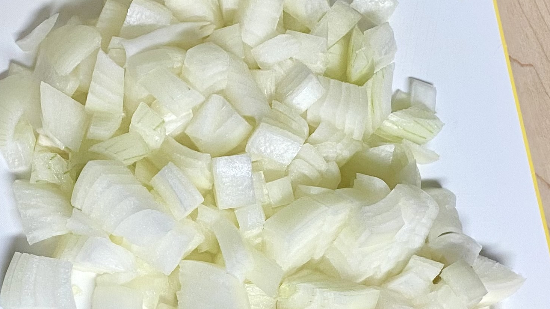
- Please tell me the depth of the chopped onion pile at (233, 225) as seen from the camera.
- Approximately 50.3 cm.
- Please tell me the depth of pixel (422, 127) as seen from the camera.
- Approximately 54.2 cm.
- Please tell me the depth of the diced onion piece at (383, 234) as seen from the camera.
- Approximately 50.6 cm.
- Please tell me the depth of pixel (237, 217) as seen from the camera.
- Approximately 50.3 cm.
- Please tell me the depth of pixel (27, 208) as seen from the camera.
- Approximately 49.0 cm.
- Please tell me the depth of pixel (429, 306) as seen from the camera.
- Approximately 51.2 cm.
